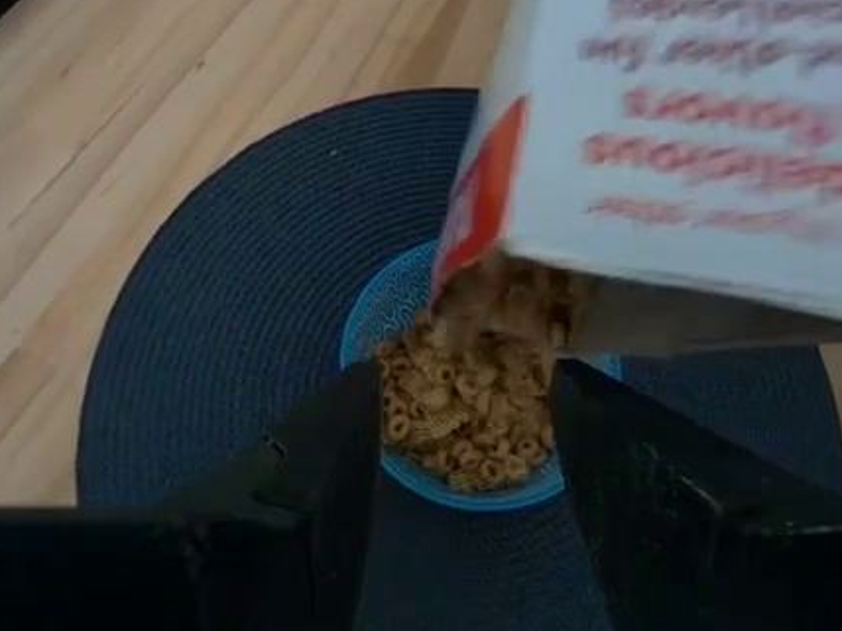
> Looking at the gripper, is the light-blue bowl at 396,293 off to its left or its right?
left
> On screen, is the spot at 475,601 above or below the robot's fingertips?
below
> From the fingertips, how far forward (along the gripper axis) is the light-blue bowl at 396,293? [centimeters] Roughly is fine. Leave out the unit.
17
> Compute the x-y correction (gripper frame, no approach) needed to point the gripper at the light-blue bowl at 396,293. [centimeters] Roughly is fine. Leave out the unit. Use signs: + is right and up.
[-2, -5]
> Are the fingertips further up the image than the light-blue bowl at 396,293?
no
